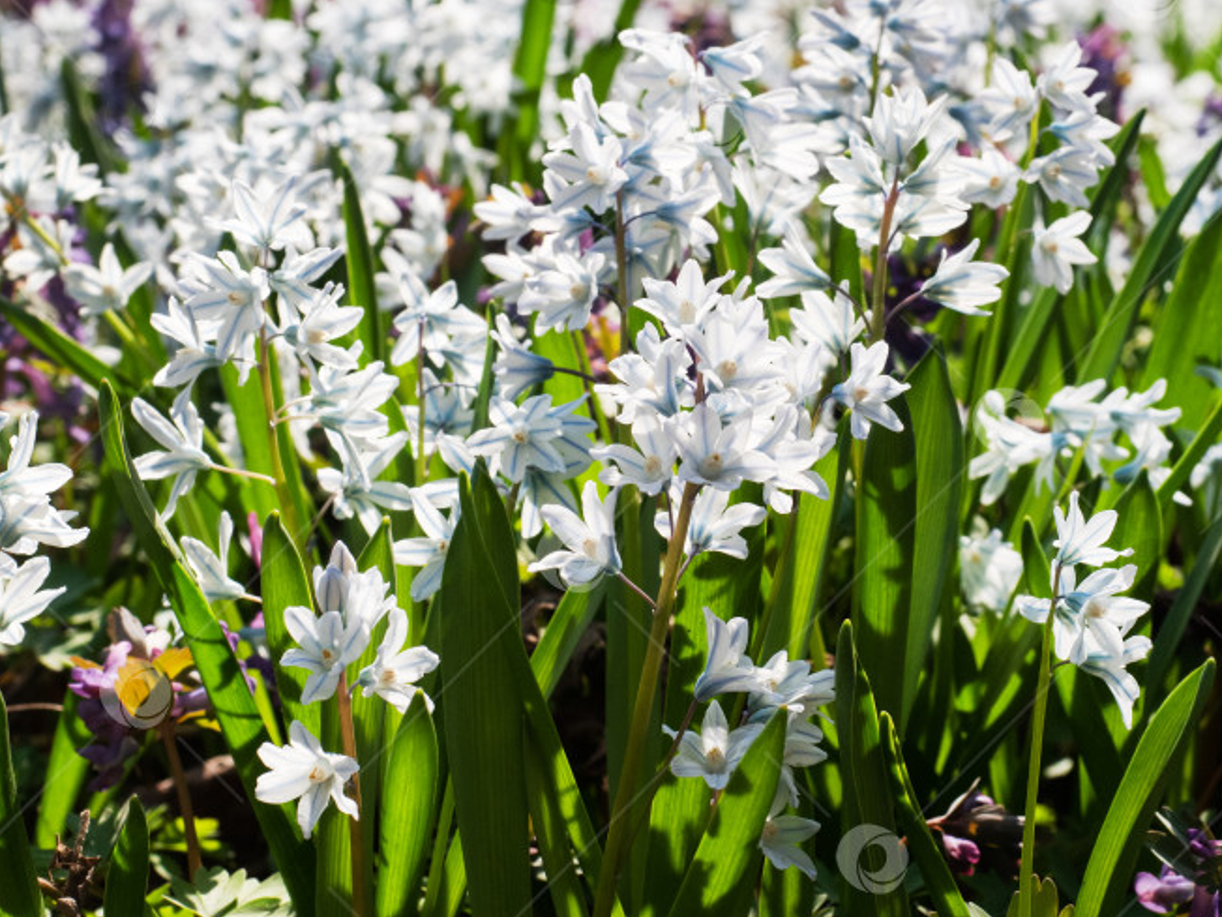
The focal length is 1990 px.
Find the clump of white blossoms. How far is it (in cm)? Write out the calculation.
Location: (332, 677)
Endpoints: (306, 835), (373, 569)
Size in pixels = sqrt((373 - 306)^2 + (835 - 569)^2) = 274 px
True size: about 5.8 cm
Distance = focal length * true size / size in pixels = 1990 * 5.8 / 274 = 42.1 cm
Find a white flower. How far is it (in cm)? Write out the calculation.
Location: (173, 445)
Endpoints: (171, 514), (178, 394)
Size in pixels = sqrt((178 - 171)^2 + (514 - 394)^2) = 120 px
True size: about 2.8 cm
Distance = focal length * true size / size in pixels = 1990 * 2.8 / 120 = 46.4 cm
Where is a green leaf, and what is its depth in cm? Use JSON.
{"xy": [208, 657], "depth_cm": 47.0}
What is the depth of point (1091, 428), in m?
0.54
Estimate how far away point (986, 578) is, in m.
0.56
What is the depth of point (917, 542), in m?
0.51
